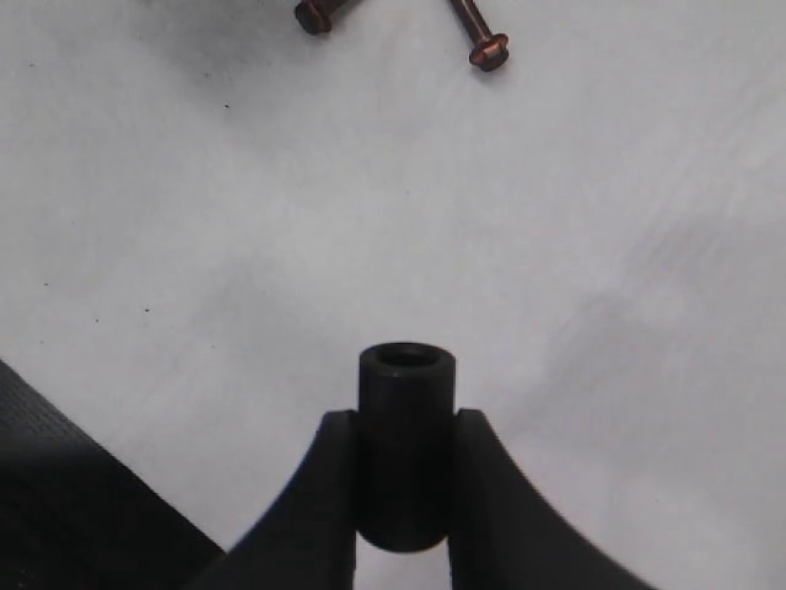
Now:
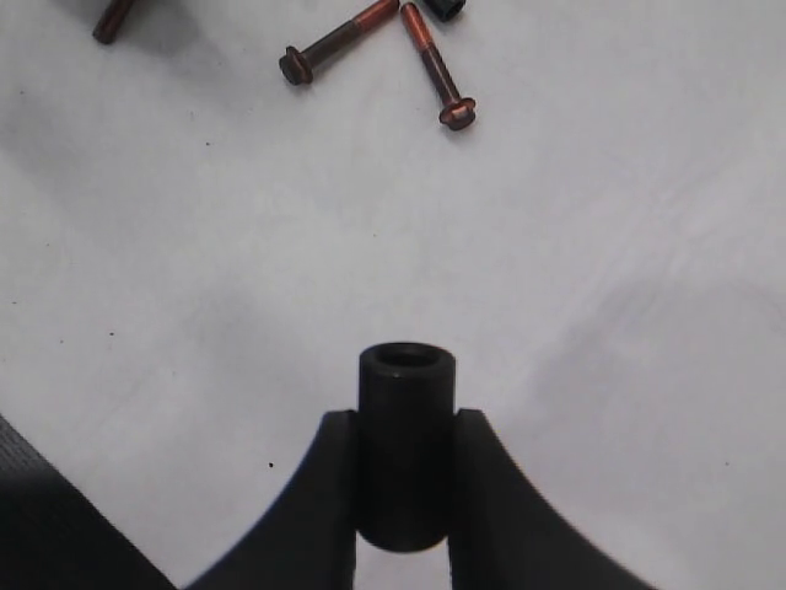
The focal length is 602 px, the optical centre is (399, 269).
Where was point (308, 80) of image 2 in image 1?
[327, 28]
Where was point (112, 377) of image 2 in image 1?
[150, 354]
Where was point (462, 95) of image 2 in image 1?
[493, 31]
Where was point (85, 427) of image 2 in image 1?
[128, 405]
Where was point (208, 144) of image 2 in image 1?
[226, 106]
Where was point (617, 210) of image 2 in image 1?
[668, 146]
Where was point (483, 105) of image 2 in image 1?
[515, 40]
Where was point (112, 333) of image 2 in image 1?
[147, 310]
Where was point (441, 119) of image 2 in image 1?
[471, 60]
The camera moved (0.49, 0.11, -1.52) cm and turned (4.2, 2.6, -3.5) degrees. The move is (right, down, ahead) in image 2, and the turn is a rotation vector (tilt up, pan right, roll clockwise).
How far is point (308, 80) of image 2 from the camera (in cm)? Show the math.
Match in image 1: (327, 28)
Lens distortion: small
With the camera's turn undone = (327, 28) rotated by (-4.2, -2.6, 3.5) degrees = (315, 72)
Disparity in y = 72 - 80 = -8 px, too small to triangulate
Depth ≈ 31.5 cm
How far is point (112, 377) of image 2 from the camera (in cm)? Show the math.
Match in image 1: (150, 354)
Lens distortion: small
With the camera's turn undone = (150, 354) rotated by (-4.2, -2.6, 3.5) degrees = (108, 385)
Disparity in y = 385 - 377 = 8 px, too small to triangulate
Depth ≈ 29.5 cm
